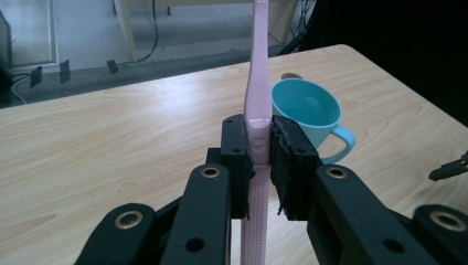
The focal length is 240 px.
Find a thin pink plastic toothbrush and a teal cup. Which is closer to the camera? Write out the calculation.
Thin pink plastic toothbrush: pixel (257, 103), depth: about 10.1 cm
Teal cup: pixel (305, 102), depth: about 33.2 cm
Depths: 10.1 < 33.2
Closer: thin pink plastic toothbrush
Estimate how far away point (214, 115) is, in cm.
38.7
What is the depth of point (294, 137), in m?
0.086
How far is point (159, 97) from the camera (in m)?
0.396
